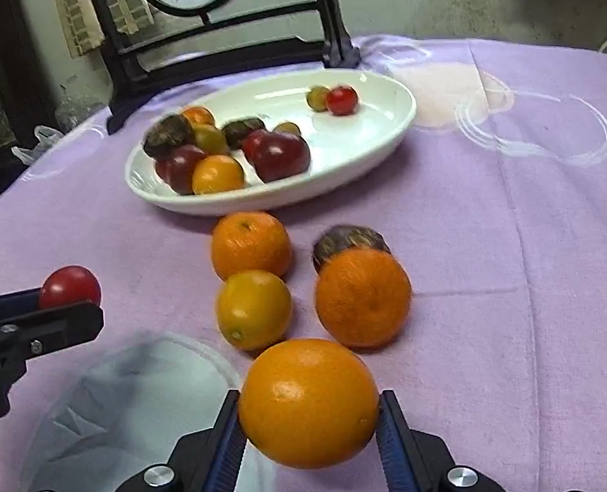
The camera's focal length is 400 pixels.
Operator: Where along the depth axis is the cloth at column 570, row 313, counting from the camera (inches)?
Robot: 6.5 in
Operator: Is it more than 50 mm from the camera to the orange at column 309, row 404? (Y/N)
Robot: Y
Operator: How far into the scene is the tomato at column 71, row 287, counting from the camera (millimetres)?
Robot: 155 mm
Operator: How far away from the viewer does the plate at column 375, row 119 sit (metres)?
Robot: 0.345 m
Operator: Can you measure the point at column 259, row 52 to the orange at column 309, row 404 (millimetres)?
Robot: 503 mm
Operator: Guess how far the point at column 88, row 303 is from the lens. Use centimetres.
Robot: 15.2 cm
